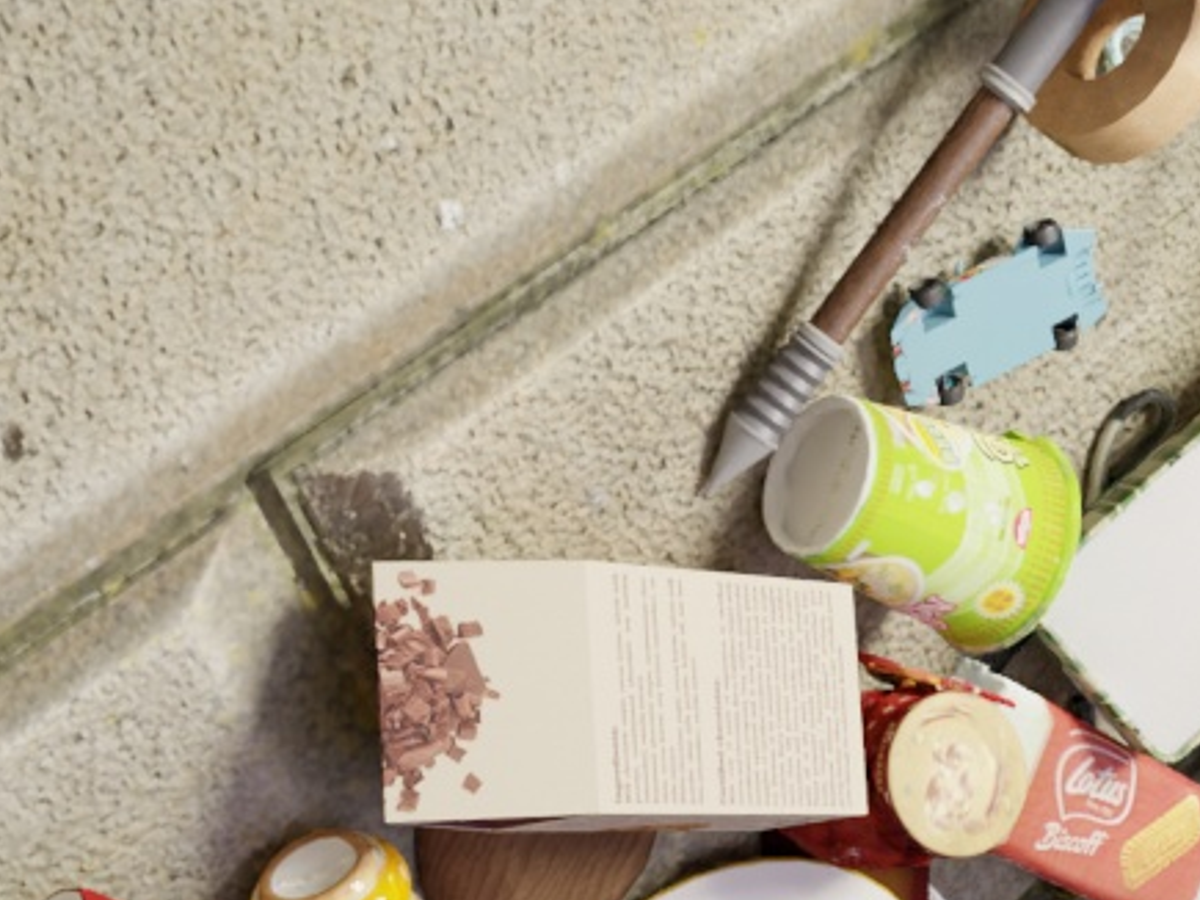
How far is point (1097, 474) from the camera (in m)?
1.194
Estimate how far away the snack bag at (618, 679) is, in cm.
98.1
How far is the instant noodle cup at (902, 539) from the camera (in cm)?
106.9
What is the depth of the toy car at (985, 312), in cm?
109.6
